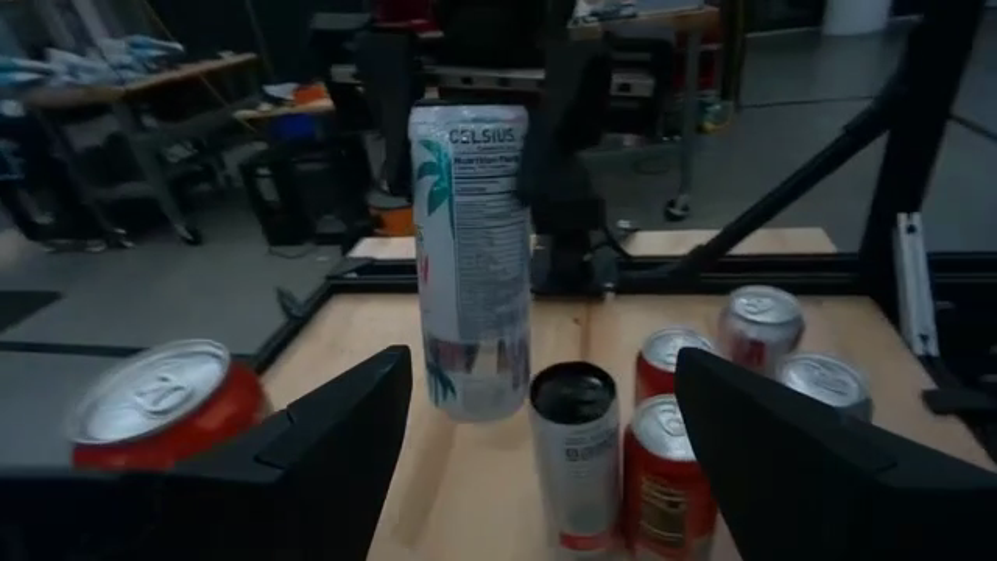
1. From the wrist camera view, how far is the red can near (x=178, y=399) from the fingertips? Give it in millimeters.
146
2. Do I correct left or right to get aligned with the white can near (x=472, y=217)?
left
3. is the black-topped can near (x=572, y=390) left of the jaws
No
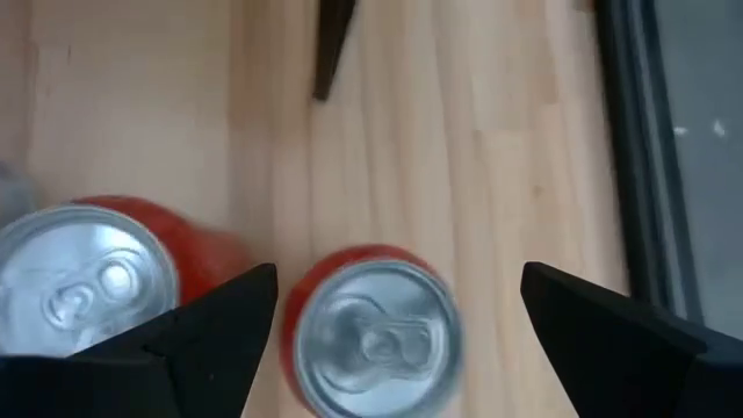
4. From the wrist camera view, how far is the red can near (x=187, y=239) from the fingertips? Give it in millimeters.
71
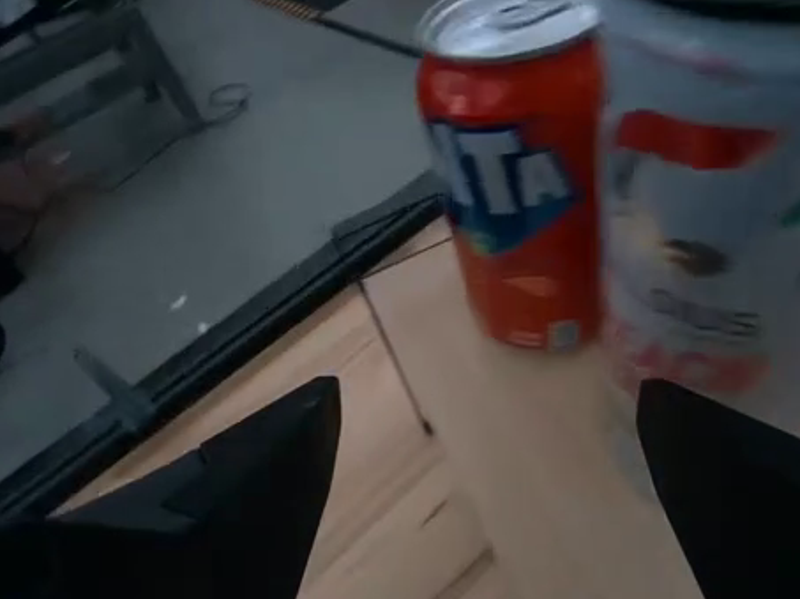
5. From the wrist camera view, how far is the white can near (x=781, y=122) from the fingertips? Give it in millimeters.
66
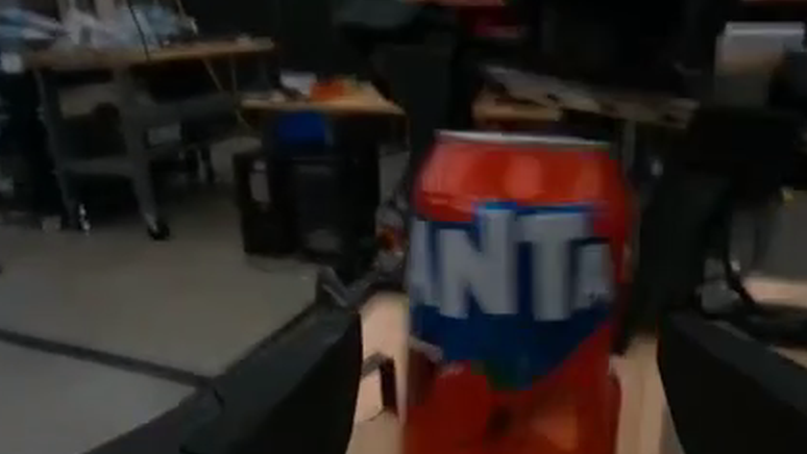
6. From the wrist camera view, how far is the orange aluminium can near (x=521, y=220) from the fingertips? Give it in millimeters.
54
